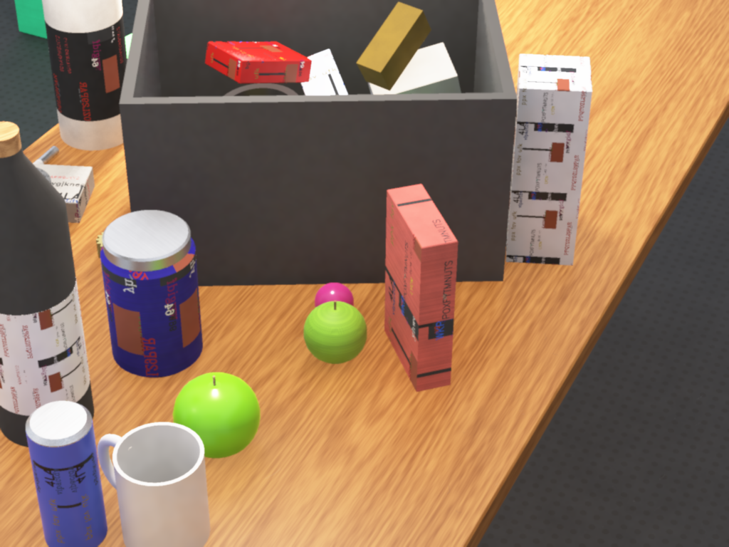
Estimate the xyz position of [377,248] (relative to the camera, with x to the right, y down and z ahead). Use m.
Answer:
(0.014, -0.026, 1.545)

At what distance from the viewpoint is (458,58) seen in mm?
1696

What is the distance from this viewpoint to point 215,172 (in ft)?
4.862

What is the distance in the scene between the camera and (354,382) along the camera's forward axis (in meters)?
1.448

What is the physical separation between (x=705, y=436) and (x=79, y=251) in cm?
116.8

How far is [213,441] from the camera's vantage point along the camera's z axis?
4.339 ft

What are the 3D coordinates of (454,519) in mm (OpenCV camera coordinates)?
(78, 213, 1305)

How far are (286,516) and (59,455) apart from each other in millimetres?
218

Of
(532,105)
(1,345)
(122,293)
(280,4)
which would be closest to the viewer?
(1,345)

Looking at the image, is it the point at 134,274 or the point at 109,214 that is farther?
the point at 109,214

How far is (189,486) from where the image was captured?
122.3 centimetres

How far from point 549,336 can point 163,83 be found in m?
0.535

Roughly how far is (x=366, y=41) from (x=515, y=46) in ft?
1.187

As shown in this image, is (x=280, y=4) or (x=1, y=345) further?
(x=280, y=4)

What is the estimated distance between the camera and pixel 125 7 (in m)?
3.523

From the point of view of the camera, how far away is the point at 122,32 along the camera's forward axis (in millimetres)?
1723

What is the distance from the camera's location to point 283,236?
1.532m
